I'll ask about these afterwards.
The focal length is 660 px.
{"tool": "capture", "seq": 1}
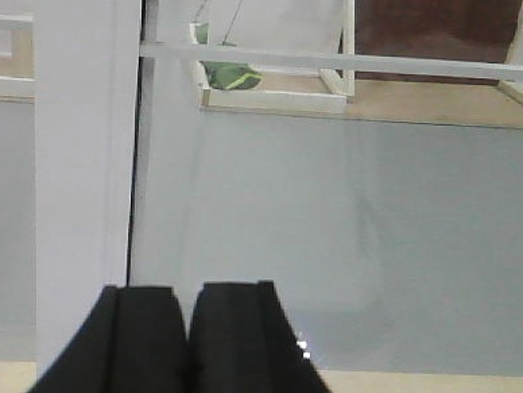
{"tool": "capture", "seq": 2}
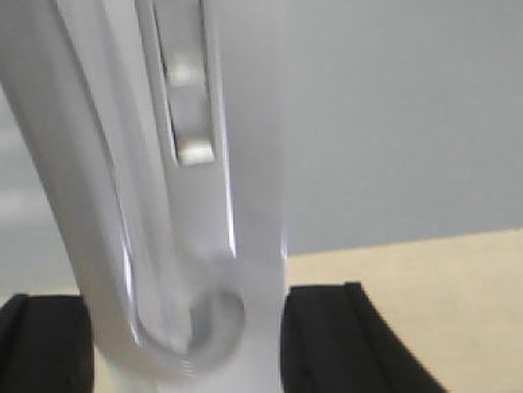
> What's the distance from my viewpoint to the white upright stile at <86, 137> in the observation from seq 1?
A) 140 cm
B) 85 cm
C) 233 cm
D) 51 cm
D)
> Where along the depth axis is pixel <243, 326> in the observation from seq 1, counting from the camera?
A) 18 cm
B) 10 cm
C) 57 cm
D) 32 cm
B)
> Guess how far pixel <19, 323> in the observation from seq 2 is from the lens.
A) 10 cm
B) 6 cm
A)
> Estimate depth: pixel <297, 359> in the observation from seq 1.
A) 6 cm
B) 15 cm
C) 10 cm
C)
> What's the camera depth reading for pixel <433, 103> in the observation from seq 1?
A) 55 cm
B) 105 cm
A)
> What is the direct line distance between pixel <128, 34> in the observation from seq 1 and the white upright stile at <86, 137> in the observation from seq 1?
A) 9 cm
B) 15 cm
A)
